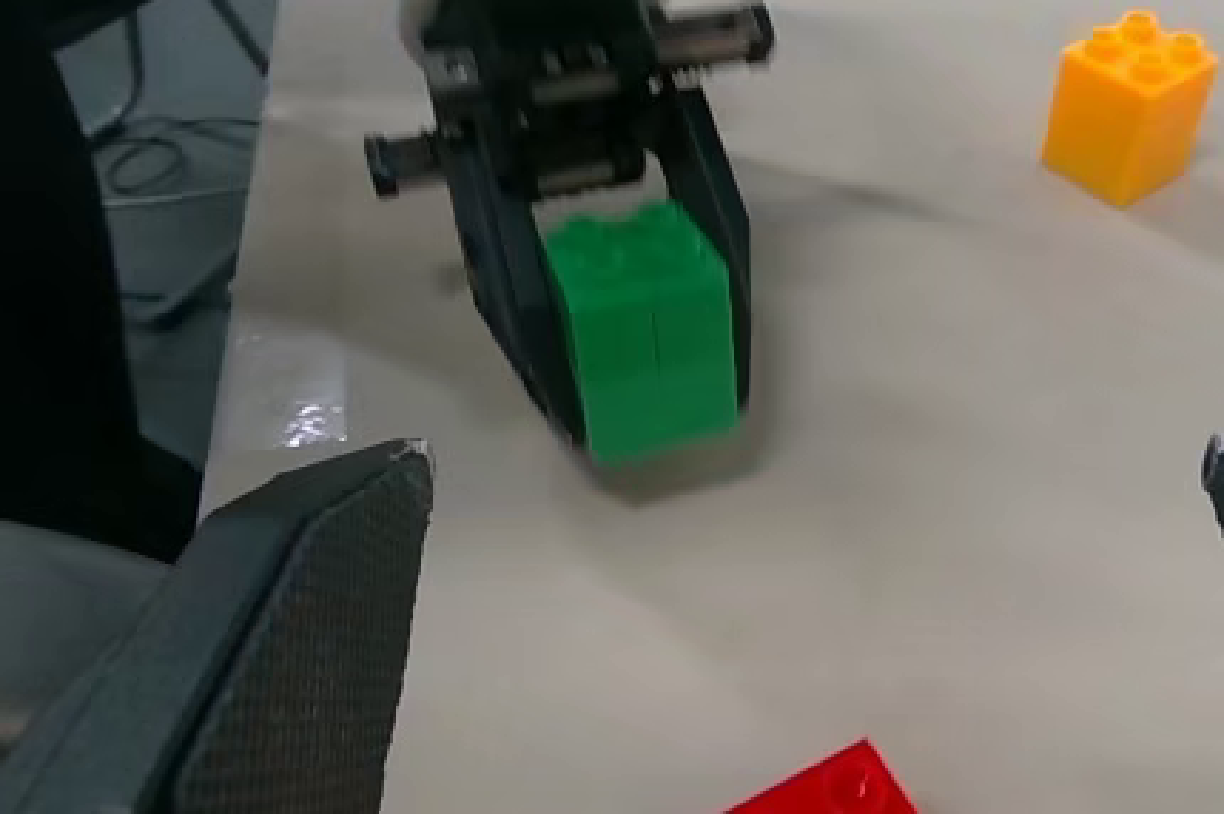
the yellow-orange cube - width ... 0.041 meters
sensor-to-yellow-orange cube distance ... 0.288 meters
